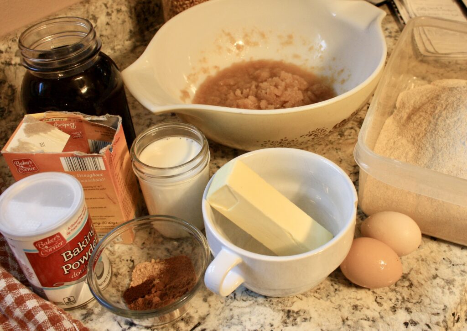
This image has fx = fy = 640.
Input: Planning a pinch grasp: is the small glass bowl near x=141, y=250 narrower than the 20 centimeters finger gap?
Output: yes
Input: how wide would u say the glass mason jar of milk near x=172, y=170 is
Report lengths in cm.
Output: 7
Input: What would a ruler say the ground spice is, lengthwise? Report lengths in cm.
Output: 7
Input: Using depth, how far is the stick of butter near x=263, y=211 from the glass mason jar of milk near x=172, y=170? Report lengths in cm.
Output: 9
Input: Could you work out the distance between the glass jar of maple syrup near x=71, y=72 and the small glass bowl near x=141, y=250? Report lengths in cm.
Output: 18
